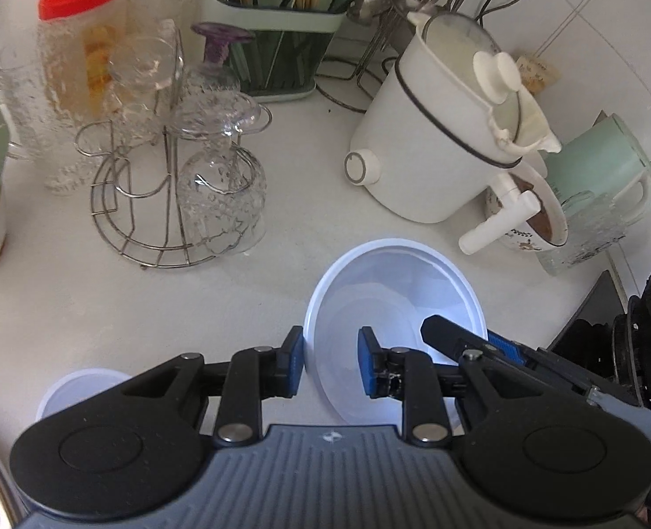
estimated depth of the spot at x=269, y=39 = 12 inches
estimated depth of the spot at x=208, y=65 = 9 inches
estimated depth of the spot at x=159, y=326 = 10 inches
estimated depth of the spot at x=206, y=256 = 11 inches
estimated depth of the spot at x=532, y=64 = 23 inches
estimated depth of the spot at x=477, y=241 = 14 inches
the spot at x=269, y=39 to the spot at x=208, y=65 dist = 4 inches
